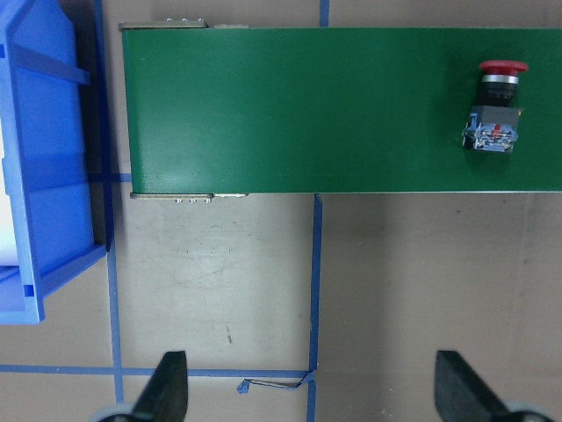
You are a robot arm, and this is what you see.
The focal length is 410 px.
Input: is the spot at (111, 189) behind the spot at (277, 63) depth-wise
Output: Yes
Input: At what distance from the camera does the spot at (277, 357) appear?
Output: 19.8 in or so.
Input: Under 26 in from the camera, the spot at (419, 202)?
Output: Yes
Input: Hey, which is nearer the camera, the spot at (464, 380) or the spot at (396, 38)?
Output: The spot at (464, 380), it seems.
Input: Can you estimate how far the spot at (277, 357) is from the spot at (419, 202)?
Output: Looks like 10.0 in.
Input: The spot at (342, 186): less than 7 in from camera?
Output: No
